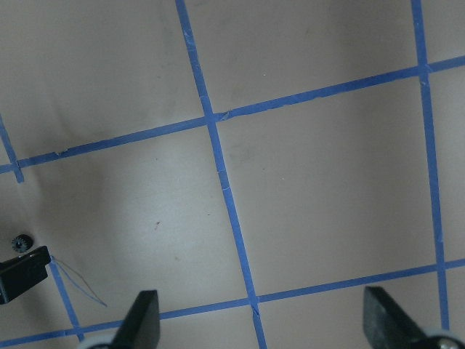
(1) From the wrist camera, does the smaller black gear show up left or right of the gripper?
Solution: left
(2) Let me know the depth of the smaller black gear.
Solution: 42.7 centimeters
